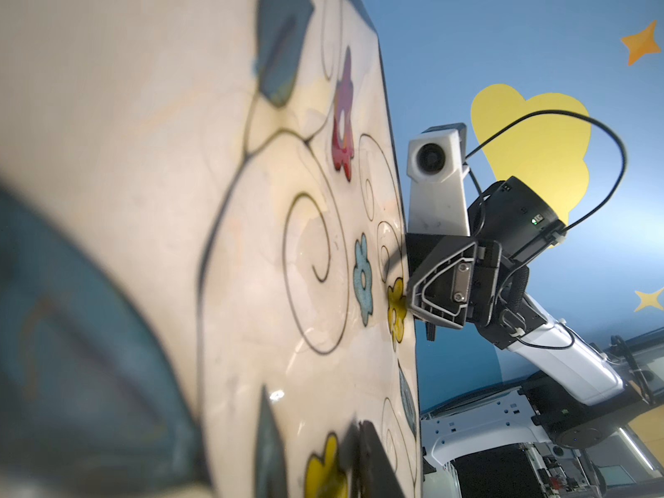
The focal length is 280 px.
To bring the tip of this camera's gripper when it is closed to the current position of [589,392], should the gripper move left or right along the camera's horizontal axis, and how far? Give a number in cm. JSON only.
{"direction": "right", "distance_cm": 34.5}

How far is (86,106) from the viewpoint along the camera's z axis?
0.131ft

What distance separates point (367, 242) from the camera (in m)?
0.138

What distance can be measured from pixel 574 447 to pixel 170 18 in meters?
0.593

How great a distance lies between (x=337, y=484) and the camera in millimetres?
62

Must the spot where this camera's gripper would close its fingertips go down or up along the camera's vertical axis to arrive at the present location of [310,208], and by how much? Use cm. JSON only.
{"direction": "up", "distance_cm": 6.6}

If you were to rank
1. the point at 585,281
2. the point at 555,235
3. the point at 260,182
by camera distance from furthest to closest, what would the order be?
the point at 585,281
the point at 555,235
the point at 260,182

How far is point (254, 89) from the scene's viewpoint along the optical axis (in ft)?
0.197

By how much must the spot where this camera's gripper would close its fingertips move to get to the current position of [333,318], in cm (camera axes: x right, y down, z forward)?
(0.4, -3.2, 0.5)

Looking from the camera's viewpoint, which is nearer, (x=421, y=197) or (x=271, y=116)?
(x=271, y=116)

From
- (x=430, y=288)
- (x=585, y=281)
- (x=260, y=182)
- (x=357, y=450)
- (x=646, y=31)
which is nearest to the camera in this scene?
(x=260, y=182)

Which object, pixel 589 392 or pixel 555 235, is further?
pixel 589 392

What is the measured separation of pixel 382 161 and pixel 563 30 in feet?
2.024

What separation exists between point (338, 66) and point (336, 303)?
8.4 centimetres

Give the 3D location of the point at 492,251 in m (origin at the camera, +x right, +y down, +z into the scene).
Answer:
(0.123, 0.003, 0.220)

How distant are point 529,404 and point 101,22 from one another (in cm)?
59.7

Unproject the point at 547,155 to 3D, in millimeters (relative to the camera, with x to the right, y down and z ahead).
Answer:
(443, -179, 602)

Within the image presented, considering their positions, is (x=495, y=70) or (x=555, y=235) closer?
(x=555, y=235)

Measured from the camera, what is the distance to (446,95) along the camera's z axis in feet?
1.951

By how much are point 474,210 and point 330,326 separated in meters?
0.253

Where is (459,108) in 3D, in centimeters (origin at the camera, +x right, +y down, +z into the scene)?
(26.1, -26.9, 59.8)

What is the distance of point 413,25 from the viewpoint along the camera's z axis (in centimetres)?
57.2

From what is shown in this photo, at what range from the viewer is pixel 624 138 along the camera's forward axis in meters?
0.577

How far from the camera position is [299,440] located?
0.071m

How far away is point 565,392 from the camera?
1.370 ft

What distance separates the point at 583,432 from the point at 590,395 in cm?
5.4

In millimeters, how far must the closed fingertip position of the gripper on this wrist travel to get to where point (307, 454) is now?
20
